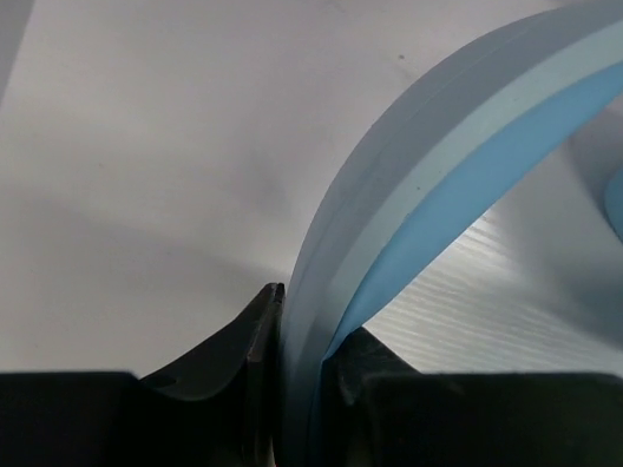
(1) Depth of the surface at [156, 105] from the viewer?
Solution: The surface at [156, 105] sits about 17.0 centimetres away.
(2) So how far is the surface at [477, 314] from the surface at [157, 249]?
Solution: roughly 12.7 centimetres
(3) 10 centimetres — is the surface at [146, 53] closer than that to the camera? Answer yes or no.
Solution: No
